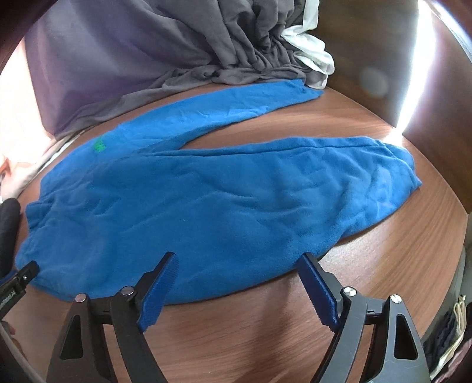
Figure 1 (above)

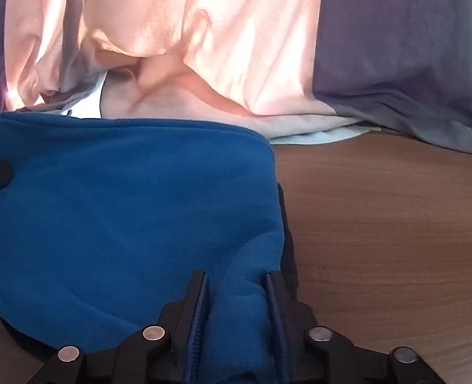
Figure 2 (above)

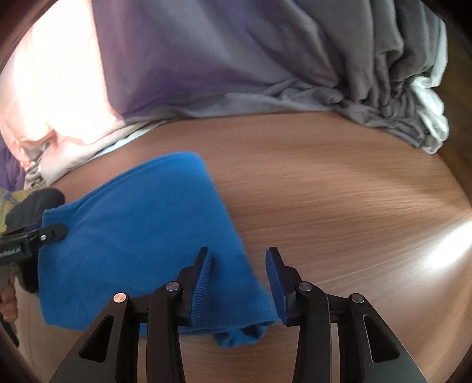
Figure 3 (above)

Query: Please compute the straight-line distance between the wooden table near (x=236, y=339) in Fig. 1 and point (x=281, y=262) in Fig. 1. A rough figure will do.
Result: Roughly 62 millimeters in a straight line.
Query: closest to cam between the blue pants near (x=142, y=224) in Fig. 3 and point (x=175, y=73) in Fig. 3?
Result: It's the blue pants near (x=142, y=224) in Fig. 3.
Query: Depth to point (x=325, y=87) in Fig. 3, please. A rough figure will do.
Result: Roughly 299 millimeters.
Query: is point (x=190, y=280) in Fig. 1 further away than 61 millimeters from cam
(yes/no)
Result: yes
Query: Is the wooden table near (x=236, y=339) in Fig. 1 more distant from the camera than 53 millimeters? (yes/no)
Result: yes
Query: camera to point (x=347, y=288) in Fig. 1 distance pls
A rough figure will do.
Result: It's 70 millimeters away.
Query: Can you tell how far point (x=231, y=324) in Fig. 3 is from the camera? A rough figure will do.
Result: That's 93 millimeters.
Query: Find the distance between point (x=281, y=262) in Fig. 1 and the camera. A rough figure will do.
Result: That's 116 millimeters.
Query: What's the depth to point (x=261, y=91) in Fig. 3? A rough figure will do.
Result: I'd estimate 327 millimeters.
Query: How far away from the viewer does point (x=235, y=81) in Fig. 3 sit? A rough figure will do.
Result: About 303 millimeters from the camera.
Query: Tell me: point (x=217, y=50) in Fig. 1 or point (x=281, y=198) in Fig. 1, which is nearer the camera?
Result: Point (x=281, y=198) in Fig. 1 is closer.
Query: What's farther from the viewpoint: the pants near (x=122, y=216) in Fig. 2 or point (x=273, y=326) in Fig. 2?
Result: The pants near (x=122, y=216) in Fig. 2, it's more distant.
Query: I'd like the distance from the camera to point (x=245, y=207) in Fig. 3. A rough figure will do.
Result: I'd estimate 192 millimeters.
